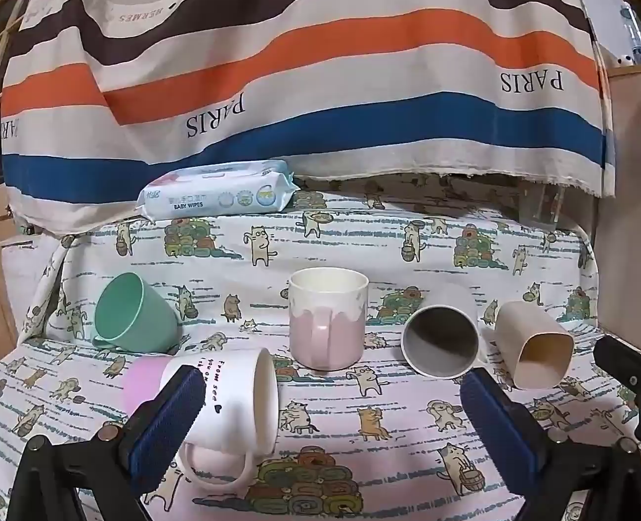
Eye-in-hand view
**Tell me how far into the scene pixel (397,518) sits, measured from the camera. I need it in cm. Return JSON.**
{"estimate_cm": 13.3}

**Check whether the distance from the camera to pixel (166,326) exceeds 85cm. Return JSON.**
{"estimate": false}

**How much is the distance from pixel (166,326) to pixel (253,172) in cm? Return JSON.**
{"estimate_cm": 22.7}

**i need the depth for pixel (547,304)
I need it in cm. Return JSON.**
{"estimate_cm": 43.2}

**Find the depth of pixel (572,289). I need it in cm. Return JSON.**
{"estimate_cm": 44.1}

